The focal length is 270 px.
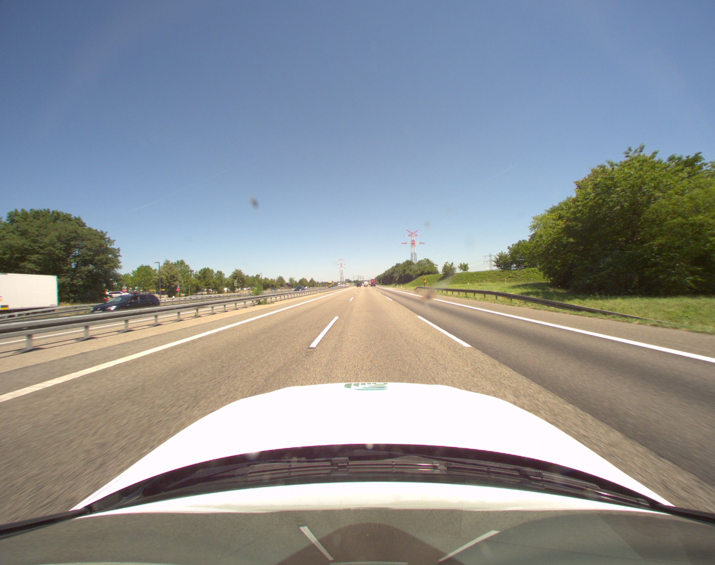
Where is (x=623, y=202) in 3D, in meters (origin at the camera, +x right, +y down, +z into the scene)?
(14.64, -4.37, 15.00)

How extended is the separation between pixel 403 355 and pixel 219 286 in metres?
85.4

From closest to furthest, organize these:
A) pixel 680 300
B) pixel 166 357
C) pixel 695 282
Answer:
pixel 166 357 < pixel 680 300 < pixel 695 282

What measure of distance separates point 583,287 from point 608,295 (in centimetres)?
221

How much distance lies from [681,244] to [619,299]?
12.7ft

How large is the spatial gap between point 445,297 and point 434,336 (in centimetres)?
1909

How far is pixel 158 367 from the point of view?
5.03m

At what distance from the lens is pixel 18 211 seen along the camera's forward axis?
4148 centimetres

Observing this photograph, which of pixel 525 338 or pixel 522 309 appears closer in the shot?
pixel 525 338

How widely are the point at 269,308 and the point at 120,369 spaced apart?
12.1 metres

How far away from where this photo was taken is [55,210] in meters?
43.8

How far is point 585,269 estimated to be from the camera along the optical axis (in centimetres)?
1828

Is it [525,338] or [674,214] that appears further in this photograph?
[674,214]

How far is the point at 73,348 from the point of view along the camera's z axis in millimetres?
6818

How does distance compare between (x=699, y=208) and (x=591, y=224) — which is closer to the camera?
(x=699, y=208)

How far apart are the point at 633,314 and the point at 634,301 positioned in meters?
3.03

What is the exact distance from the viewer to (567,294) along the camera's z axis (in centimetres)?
1828

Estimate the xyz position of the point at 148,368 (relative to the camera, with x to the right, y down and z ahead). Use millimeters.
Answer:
(-4009, 1609, 5003)

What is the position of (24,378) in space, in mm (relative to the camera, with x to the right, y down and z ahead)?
(-5670, 1623, 4490)

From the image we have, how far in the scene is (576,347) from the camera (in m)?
5.94

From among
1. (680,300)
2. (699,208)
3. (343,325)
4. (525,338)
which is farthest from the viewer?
(699,208)

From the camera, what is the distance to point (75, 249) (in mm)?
39102

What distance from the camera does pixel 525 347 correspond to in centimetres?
602
